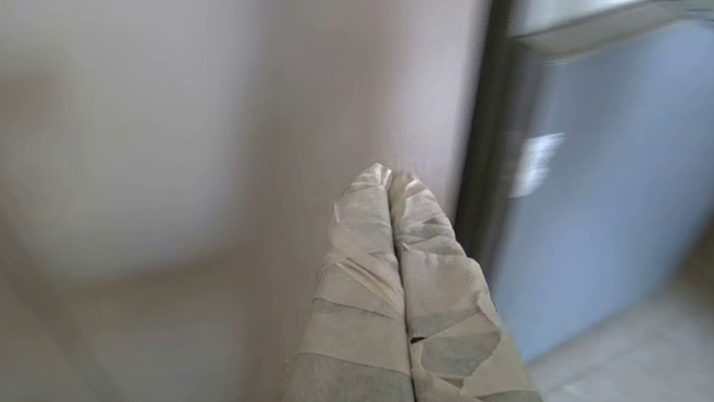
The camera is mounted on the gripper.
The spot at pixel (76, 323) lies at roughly 546 millimetres from the camera.
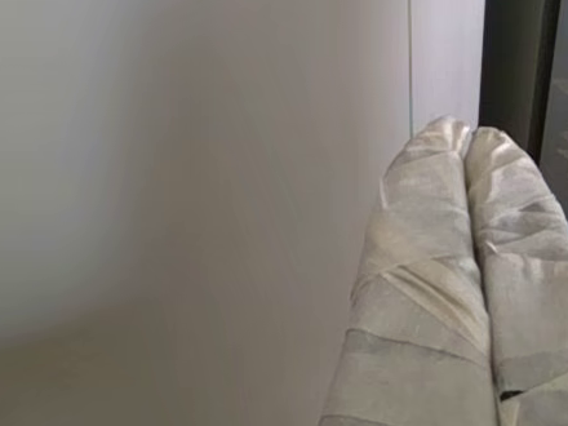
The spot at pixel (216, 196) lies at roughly 568 millimetres from the camera.
